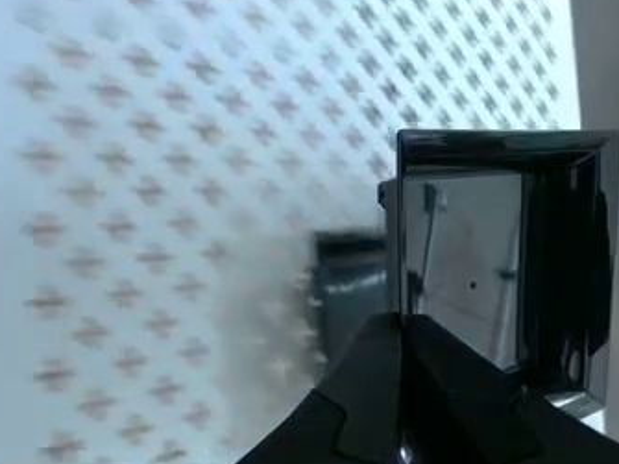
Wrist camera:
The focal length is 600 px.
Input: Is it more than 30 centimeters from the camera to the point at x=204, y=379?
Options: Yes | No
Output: No
